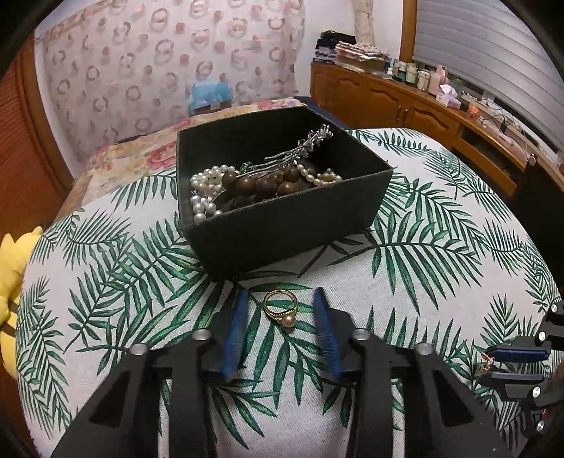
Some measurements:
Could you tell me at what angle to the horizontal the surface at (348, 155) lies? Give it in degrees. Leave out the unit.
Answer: 85
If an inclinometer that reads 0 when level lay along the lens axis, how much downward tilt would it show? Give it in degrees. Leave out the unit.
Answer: 50
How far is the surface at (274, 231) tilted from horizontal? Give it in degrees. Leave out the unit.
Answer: 90
